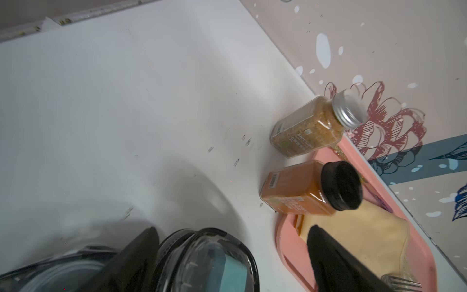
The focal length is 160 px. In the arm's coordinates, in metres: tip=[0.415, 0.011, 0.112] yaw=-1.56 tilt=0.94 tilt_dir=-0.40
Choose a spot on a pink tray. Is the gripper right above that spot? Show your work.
Pink tray: at (292, 250)
Spot straight below the gripper: (188, 224)
Offset right in the picture: about 0.142 m
Offset up in the picture: about -0.035 m
Picture right, in the arm's axes = (cos(yaw), sin(yaw)) = (cos(-1.56), sin(-1.56)) = (0.011, -1.000)
Picture up, in the arm's axes = (-sin(yaw), cos(yaw)) = (1.000, 0.011)
Move = offset right * picture right + offset up * picture up = 0.142 * (0.011, -1.000) + (-0.035) * (1.000, 0.011) = (-0.033, -0.142) m
New position = tip + move = (0.415, 0.011) + (-0.033, -0.142) = (0.382, -0.131) m
Length of the move = sqrt((-0.033)^2 + (-0.142)^2) = 0.146 m
Lined up (within 0.02 m)? 0.146 >= 0.02, so no
